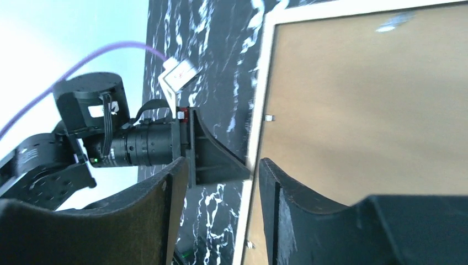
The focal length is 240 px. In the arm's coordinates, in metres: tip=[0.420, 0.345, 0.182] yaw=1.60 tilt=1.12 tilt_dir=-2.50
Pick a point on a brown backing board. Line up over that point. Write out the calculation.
Brown backing board: pixel (365, 136)
Spot straight below the gripper: (339, 147)
Offset right in the picture ≈ 0.025 m
Offset up in the picture ≈ 0.012 m
Picture right, in the arm's axes = (cos(yaw), sin(yaw)) = (cos(1.60), sin(1.60)) = (-0.029, 1.000)
Picture up, in the arm's axes = (-sin(yaw), cos(yaw)) = (-1.000, -0.029)
Move = offset right × picture right + offset up × picture up = 0.025 × (-0.029, 1.000) + 0.012 × (-1.000, -0.029) = (-0.013, 0.025) m
Goal = tip + move = (0.420, 0.345) + (-0.013, 0.025) = (0.407, 0.370) m
Length of the move = √((-0.013)² + 0.025²) = 0.028 m
Lined up before the move (within 0.02 m)? 0.028 ≥ 0.02, so no
